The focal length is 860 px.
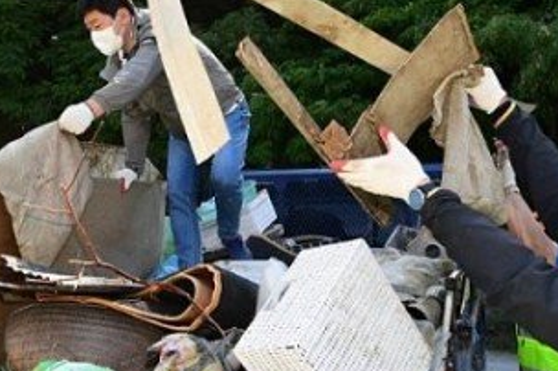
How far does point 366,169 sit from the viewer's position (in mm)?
2097

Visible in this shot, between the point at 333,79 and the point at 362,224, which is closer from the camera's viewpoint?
the point at 362,224

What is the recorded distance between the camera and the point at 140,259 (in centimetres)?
319

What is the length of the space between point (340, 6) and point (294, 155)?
5.72 feet

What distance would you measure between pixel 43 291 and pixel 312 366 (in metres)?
0.93

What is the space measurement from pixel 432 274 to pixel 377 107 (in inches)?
20.7

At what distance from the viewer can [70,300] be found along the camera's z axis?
2209 mm

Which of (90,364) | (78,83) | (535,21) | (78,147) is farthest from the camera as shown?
(78,83)

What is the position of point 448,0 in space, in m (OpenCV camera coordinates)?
(1.74, -1.90, 9.12)

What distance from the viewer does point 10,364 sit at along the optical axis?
7.34 feet

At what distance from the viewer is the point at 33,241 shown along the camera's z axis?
250 cm

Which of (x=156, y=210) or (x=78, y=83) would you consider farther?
(x=78, y=83)

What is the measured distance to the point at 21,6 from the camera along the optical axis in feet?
43.0

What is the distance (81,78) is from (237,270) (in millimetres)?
10255

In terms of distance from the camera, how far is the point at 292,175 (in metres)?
4.42

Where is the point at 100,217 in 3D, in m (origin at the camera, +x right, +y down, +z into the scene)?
(-0.62, 0.11, 2.94)

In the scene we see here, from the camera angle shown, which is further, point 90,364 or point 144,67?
point 144,67

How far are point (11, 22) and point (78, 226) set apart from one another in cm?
1116

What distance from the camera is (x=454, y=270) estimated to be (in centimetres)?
266

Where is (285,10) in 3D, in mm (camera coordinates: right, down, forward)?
(17, -521, 2595)

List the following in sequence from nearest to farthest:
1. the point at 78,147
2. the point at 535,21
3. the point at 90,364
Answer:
the point at 90,364
the point at 78,147
the point at 535,21

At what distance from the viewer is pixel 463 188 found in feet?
7.32

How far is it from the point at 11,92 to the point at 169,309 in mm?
11430
